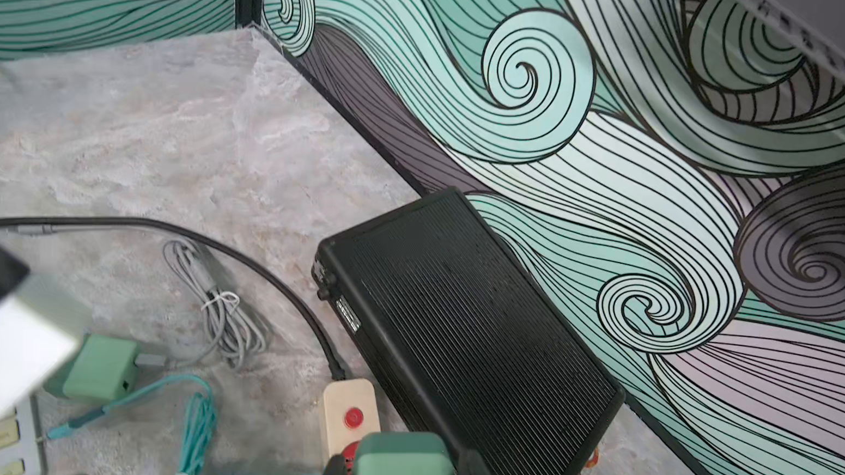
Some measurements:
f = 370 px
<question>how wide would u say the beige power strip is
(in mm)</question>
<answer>~48 millimetres.</answer>
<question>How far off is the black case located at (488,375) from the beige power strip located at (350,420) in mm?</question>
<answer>~132 millimetres.</answer>
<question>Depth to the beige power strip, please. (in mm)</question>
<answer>~308 millimetres.</answer>
